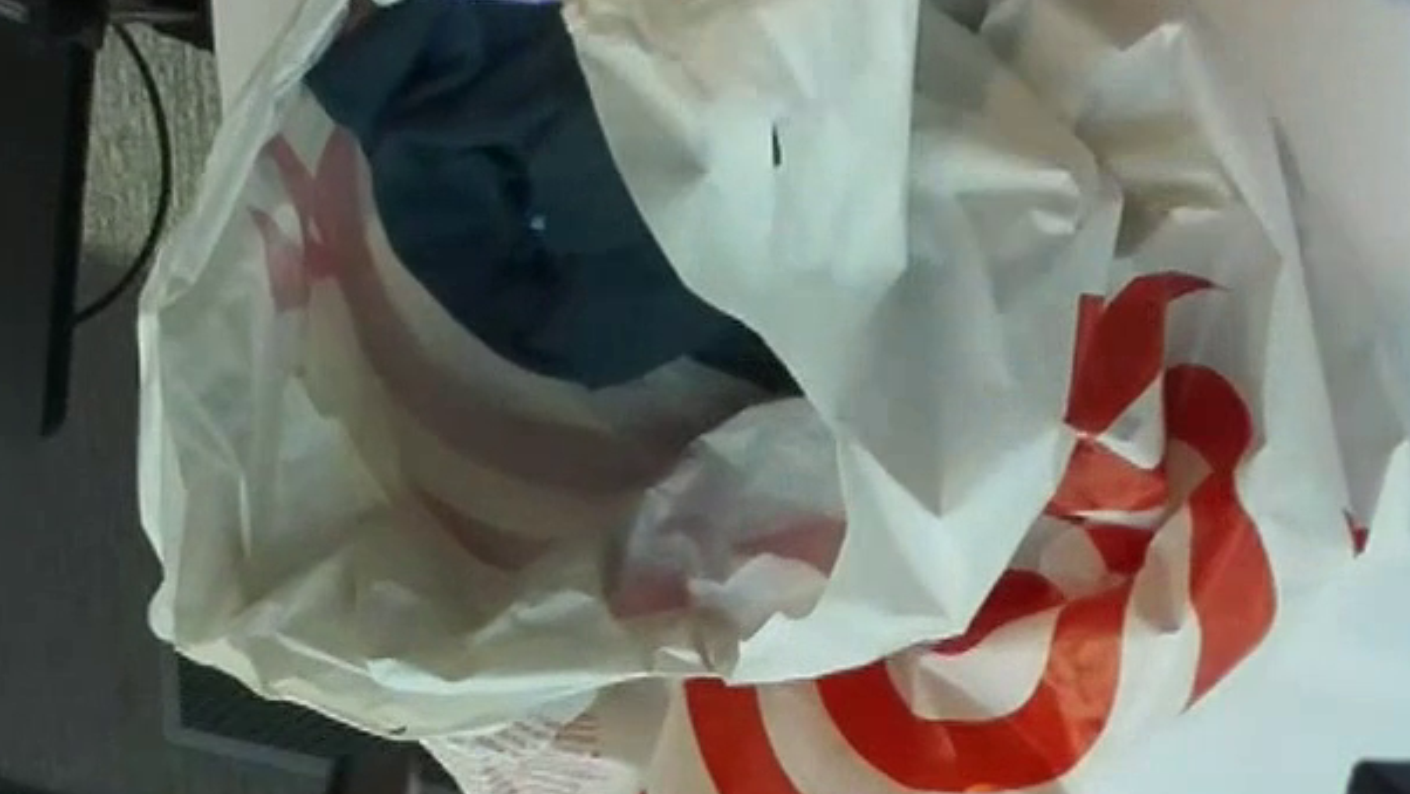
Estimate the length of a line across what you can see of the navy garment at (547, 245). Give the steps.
Actual size ≈ 13.1 cm
Opposite edges: (396, 4), (631, 377)
Apparent size = √((631 - 396)² + (377 - 4)²) = 441 px
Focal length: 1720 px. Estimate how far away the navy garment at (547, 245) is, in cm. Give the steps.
Distance from the camera = focal length × actual size / apparent size = 1720 × 13.1 / 441 = 51.1 cm
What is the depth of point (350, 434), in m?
0.566
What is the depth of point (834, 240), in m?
0.385
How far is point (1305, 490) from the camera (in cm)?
42.0
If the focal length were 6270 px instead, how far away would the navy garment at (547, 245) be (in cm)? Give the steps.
Distance from the camera = focal length × actual size / apparent size = 6270 × 13.1 / 441 = 186.3 cm
